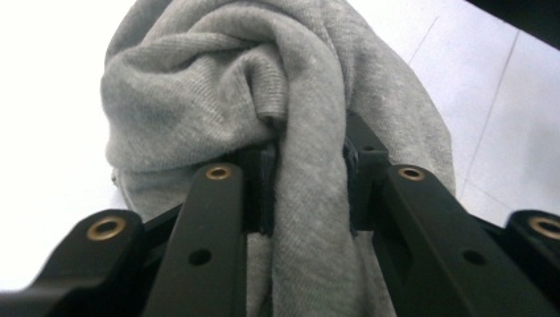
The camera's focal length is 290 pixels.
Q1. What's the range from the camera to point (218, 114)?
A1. 8.9 centimetres

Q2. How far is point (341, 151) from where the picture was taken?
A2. 8.6 centimetres

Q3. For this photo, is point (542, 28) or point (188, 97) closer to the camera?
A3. Point (188, 97)

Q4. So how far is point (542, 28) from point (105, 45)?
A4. 50.9 centimetres

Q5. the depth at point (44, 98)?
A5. 20.6 centimetres

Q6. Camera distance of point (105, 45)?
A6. 23.5 centimetres

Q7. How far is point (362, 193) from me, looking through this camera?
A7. 8.7 centimetres

